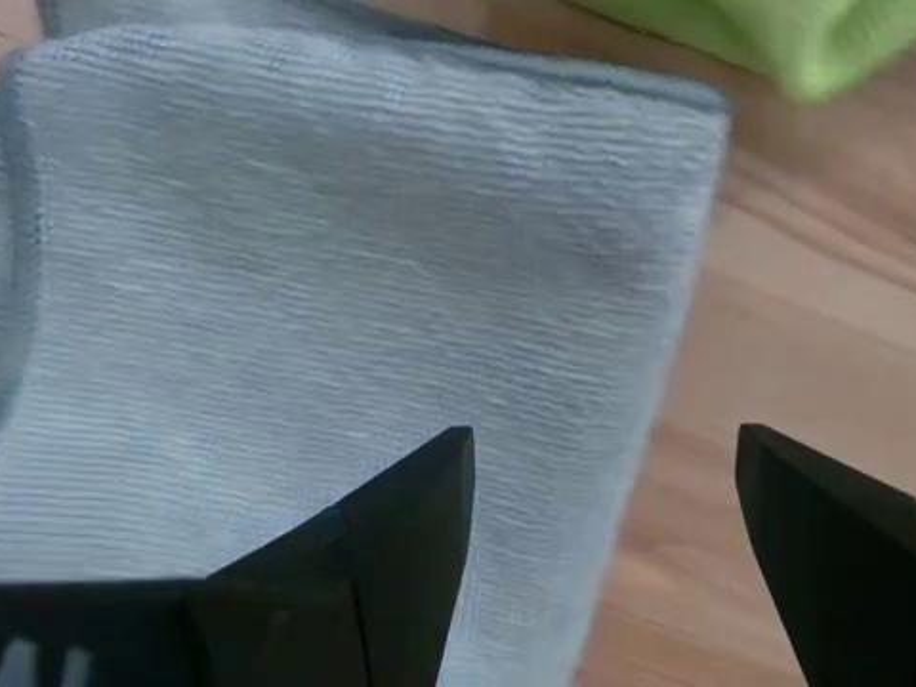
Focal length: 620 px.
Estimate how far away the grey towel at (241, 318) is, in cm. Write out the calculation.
Real size ≈ 15.5 cm
Opposite edges: (12, 274), (657, 400)
Apparent size = √((657 − 12)² + (400 − 274)²) = 657 px
Distance from the camera = focal length × real size ÷ apparent size = 620 × 15.5 ÷ 657 = 14.6 cm
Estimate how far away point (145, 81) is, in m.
0.126
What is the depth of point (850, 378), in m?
0.146
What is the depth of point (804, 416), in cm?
14.8
